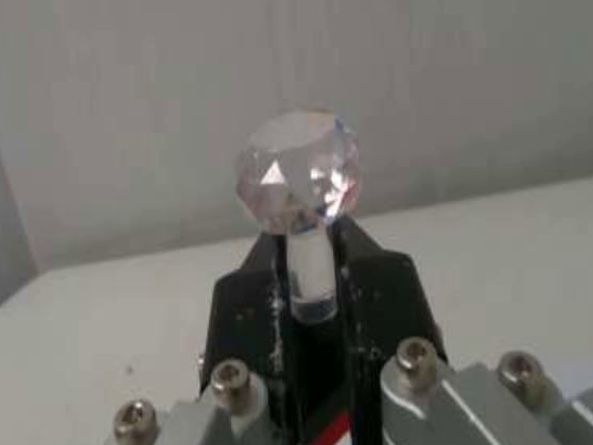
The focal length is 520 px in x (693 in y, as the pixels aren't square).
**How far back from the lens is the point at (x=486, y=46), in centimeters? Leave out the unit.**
47.9

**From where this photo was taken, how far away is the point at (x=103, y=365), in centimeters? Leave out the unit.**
50.3

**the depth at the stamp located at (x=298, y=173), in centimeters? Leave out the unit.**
11.4

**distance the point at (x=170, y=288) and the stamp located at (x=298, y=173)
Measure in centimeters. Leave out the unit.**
49.9

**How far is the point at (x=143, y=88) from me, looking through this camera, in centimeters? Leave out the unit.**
62.6

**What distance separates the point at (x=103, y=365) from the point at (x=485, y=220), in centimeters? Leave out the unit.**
38.1

